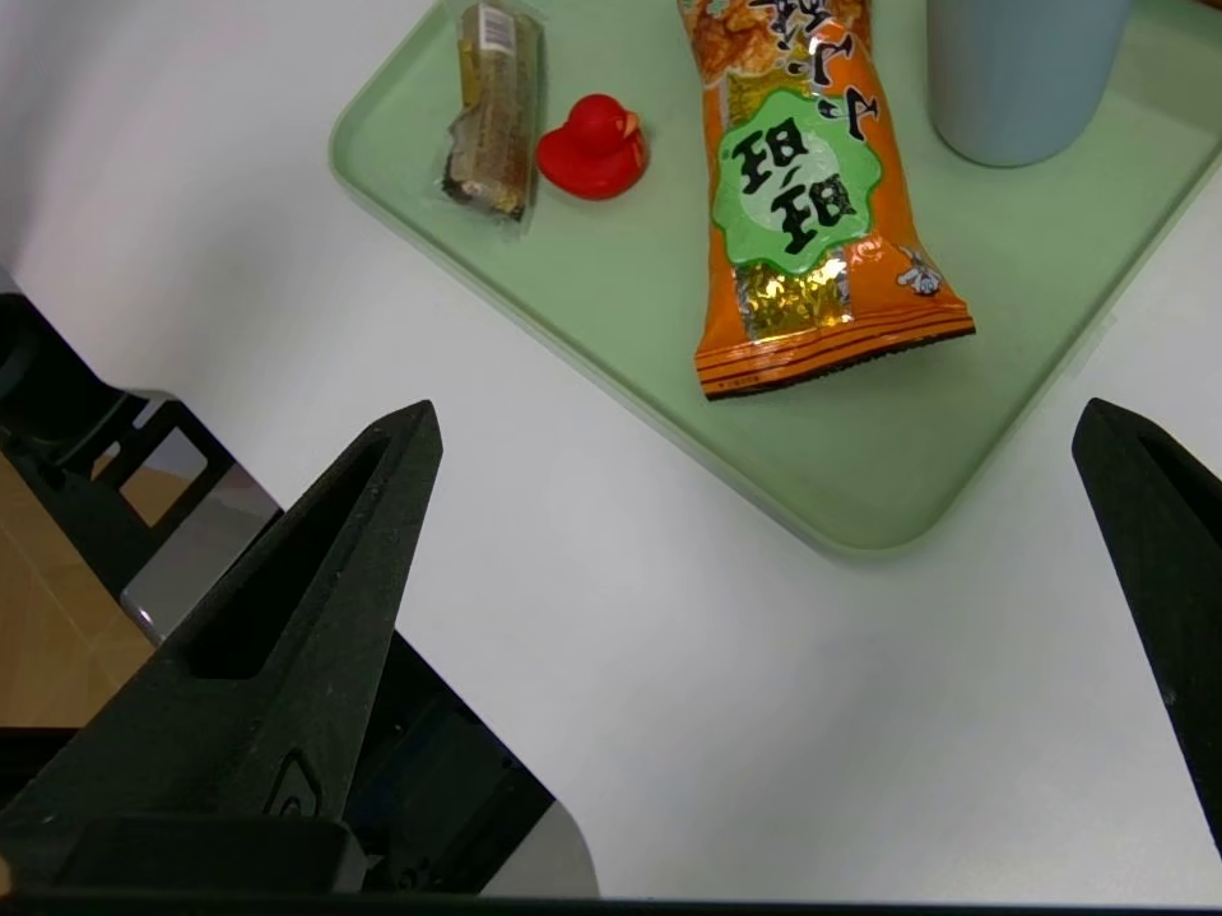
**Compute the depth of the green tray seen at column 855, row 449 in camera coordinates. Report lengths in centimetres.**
Depth: 33.1 centimetres.

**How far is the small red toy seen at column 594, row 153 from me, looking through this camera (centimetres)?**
Approximately 37.5 centimetres.

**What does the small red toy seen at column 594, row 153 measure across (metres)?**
0.047 metres wide.

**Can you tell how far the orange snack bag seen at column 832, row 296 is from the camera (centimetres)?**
It's about 31.9 centimetres away.

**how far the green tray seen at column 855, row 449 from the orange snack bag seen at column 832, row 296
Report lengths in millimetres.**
Looks like 61 millimetres.

